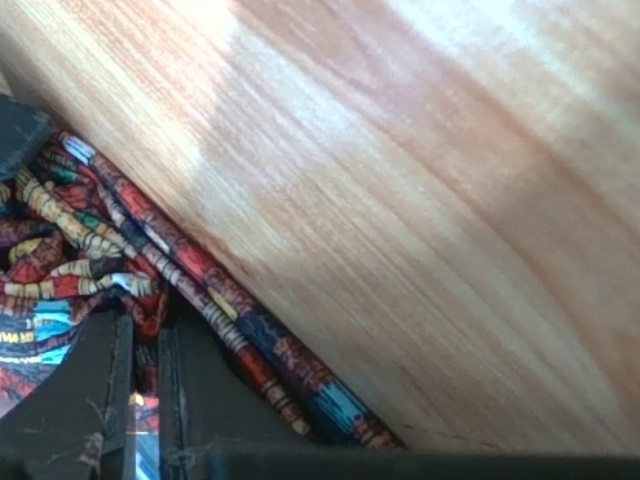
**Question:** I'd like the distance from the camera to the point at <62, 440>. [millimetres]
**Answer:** The camera is 79 millimetres from the point at <62, 440>.

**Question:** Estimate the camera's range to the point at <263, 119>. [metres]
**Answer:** The depth is 0.082 metres.

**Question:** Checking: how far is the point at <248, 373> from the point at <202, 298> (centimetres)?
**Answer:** ~1.4 centimetres

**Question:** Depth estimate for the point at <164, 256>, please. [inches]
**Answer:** 5.0 inches or so.

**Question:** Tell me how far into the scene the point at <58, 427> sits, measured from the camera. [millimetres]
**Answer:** Roughly 82 millimetres from the viewpoint.

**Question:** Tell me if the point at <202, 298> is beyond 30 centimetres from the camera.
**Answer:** no

